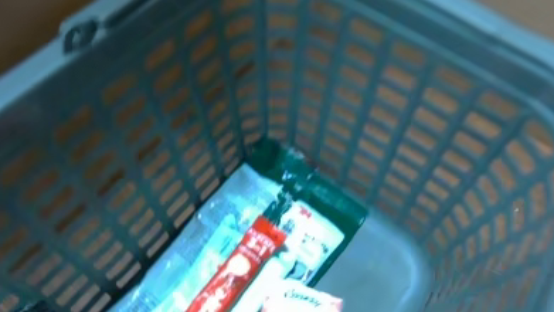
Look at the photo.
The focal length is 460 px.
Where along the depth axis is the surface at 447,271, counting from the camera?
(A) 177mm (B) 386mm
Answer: B
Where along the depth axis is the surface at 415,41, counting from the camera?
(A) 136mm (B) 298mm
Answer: B
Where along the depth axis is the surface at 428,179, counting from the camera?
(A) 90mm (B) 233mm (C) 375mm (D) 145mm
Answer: C
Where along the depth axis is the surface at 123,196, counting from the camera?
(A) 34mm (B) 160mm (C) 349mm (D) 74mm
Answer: C
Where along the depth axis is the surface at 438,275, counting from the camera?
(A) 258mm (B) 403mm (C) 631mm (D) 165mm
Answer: B
